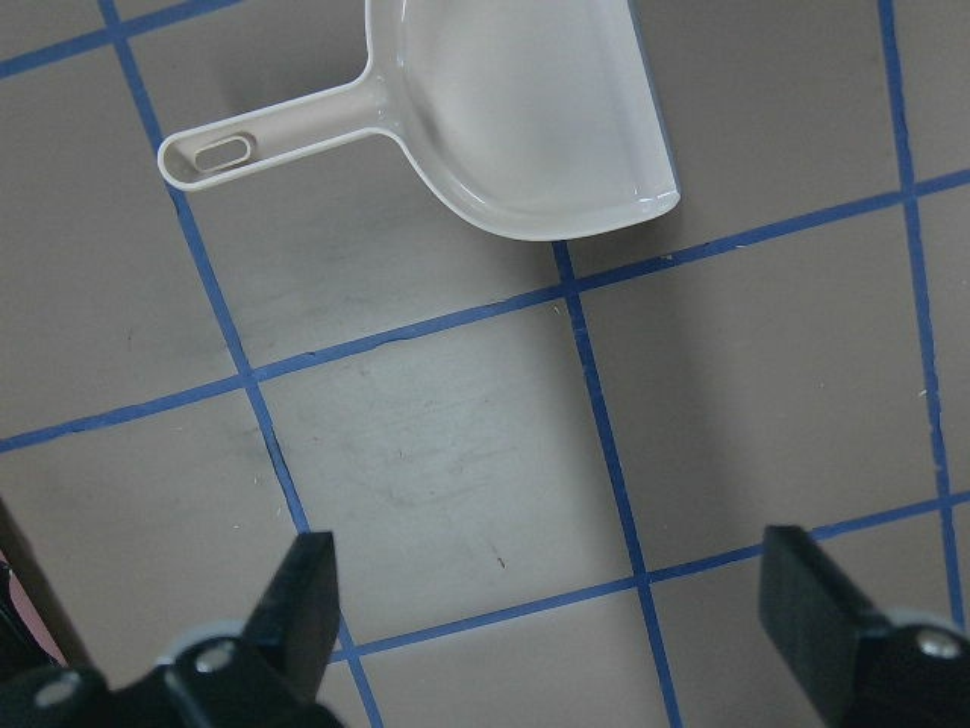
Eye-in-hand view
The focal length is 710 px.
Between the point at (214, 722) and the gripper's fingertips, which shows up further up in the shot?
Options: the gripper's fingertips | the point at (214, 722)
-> the gripper's fingertips
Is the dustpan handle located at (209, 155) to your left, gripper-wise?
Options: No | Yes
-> Yes
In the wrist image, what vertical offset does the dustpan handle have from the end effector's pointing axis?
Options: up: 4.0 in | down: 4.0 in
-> up: 4.0 in
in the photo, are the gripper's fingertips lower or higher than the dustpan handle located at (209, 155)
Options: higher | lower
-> lower
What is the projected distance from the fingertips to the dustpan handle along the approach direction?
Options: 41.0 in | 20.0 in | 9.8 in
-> 9.8 in
